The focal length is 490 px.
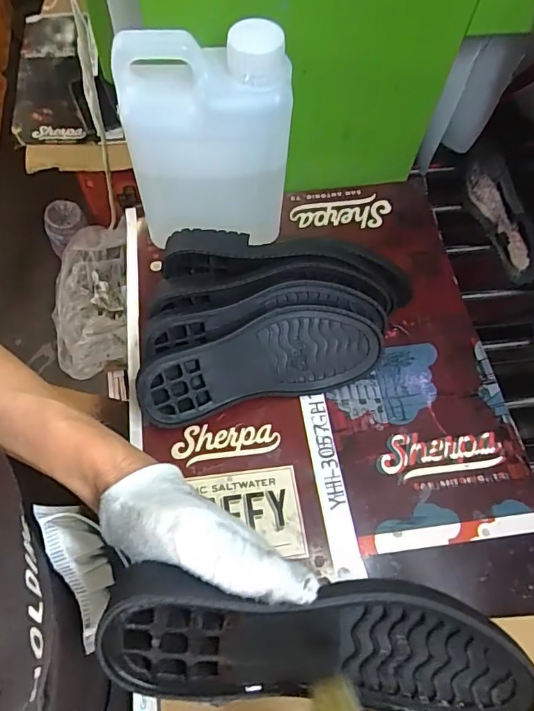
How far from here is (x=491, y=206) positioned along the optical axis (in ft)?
1.822

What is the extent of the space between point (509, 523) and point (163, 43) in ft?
1.428

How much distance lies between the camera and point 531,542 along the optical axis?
0.381m

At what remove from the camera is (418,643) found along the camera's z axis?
233mm

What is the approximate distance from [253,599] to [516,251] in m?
0.481

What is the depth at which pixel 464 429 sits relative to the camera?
42.4 centimetres

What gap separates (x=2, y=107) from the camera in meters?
1.700

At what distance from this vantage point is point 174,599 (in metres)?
0.204

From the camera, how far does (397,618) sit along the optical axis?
22.7 cm

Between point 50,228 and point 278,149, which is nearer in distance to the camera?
point 278,149

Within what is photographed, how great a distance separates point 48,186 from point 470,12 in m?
1.693

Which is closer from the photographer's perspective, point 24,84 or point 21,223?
point 24,84

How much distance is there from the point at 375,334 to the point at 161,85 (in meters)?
0.253

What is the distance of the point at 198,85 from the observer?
13.84 inches

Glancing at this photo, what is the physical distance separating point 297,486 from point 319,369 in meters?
0.102

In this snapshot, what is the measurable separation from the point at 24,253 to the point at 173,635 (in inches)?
70.48

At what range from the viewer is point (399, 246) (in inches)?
20.13

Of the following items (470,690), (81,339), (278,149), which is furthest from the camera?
(81,339)

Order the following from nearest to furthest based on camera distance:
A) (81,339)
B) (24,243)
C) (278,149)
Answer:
1. (278,149)
2. (81,339)
3. (24,243)

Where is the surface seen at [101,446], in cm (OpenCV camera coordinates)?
(-9.2, 5.1, 27.1)

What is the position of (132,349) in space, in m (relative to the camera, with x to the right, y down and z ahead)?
(-0.124, -0.005, 0.450)

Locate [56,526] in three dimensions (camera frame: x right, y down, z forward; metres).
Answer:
(-0.133, 0.109, 0.305)

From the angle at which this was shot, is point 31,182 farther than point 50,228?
Yes
